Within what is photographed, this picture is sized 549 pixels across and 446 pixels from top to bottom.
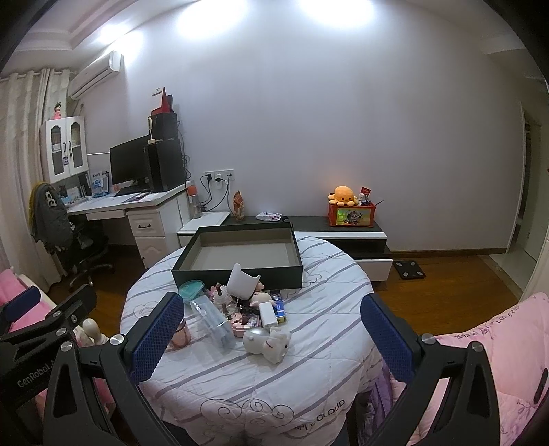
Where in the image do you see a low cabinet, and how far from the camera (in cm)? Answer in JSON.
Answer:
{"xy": [343, 237], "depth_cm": 131.3}

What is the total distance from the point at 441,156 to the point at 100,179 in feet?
11.06

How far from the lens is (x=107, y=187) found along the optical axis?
5.624 ft

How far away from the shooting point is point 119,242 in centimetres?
205.9

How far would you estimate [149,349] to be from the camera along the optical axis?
6.8 cm

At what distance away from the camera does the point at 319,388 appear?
228mm

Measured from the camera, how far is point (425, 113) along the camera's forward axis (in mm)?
1172

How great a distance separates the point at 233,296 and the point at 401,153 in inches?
66.05

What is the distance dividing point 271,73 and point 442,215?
6.343 ft

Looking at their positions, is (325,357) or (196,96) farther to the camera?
(196,96)

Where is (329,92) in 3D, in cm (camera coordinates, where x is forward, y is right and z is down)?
(125.9, 43.3, -104.9)

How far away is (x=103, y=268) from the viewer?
171.8cm

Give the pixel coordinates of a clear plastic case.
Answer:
(213, 321)

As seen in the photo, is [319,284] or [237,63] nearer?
[319,284]

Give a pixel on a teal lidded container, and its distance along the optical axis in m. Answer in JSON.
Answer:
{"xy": [192, 290], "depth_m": 0.388}

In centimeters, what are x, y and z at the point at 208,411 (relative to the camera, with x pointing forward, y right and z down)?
(20.4, -8.4, 24.0)

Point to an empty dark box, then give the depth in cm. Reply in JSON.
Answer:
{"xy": [240, 254], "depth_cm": 57.2}

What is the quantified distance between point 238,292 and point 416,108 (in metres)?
1.87

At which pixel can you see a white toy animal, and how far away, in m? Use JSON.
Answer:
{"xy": [268, 341], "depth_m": 0.265}

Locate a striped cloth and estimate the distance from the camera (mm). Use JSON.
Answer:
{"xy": [309, 360], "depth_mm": 271}

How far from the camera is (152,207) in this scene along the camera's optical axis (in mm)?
1195

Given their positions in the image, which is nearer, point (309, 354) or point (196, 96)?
point (309, 354)

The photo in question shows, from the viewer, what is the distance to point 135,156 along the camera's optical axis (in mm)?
1438
